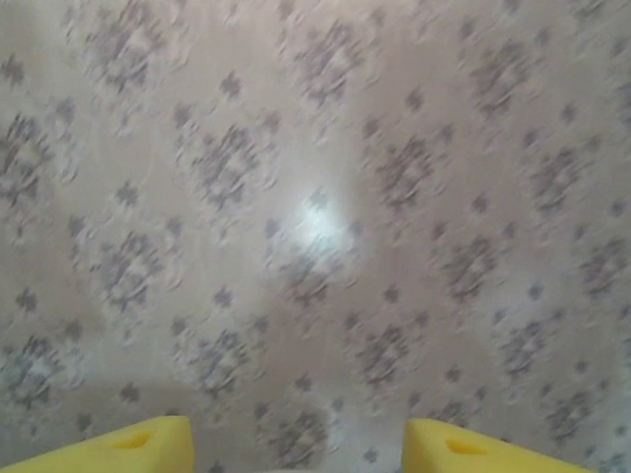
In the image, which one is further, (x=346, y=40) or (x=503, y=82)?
(x=503, y=82)

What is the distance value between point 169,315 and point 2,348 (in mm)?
100

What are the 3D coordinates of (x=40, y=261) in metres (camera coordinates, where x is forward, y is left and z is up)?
(0.301, 0.160, -0.014)

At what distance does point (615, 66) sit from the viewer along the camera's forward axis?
37.5 cm

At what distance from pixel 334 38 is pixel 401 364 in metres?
0.226

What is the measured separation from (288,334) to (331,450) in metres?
0.102

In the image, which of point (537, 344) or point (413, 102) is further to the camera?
point (537, 344)

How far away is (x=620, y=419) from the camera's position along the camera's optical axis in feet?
1.523

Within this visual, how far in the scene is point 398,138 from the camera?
34.4 cm

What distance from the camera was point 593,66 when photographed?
370 mm

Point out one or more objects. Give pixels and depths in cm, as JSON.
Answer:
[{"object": "flower-patterned wall", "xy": [256, 124], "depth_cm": 31.8}]

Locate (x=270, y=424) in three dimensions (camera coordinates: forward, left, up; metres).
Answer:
(0.370, 0.032, -0.132)

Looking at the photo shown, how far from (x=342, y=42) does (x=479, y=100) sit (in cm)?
9.9

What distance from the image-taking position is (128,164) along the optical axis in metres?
0.302

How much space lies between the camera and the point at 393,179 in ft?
1.150

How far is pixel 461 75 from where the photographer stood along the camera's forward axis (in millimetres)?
346

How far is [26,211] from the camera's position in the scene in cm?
29.3

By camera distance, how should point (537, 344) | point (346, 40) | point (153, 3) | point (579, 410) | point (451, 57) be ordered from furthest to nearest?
point (579, 410) → point (537, 344) → point (451, 57) → point (346, 40) → point (153, 3)
